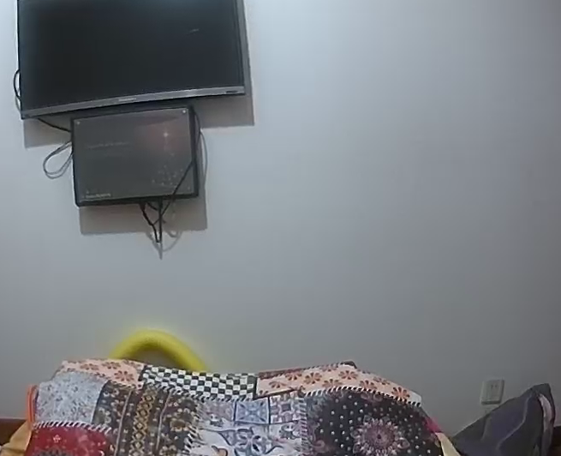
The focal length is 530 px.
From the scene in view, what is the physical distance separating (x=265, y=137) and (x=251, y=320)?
58.8 cm

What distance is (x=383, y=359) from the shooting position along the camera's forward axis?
1.739 m

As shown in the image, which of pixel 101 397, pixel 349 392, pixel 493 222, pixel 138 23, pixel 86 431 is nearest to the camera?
pixel 86 431

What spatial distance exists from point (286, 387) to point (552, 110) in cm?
144.7

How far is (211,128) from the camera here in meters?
1.663

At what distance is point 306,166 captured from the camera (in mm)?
1689

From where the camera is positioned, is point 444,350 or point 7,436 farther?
point 444,350

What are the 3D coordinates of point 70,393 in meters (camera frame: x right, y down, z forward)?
(-0.378, 0.296, 0.875)

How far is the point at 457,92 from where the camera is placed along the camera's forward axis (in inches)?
67.29

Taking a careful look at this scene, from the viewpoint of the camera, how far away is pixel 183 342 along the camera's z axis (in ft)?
5.548

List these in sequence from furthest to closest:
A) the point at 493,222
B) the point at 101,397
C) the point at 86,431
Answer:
the point at 493,222
the point at 101,397
the point at 86,431

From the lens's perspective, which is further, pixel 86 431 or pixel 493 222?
pixel 493 222

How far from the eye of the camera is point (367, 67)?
168.7 centimetres

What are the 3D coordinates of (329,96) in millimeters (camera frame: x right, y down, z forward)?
(167, -426, 1683)

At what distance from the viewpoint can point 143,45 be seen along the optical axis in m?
1.570

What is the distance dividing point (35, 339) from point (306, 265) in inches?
37.56

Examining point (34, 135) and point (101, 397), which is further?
point (34, 135)

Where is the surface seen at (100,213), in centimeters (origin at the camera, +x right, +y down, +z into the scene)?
(-57.7, -5.5, 165.2)

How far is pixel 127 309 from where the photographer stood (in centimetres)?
167.2

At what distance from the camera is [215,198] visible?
1675 mm

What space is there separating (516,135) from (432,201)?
1.367 ft

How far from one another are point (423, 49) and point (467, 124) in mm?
287

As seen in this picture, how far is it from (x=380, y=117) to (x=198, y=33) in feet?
2.075
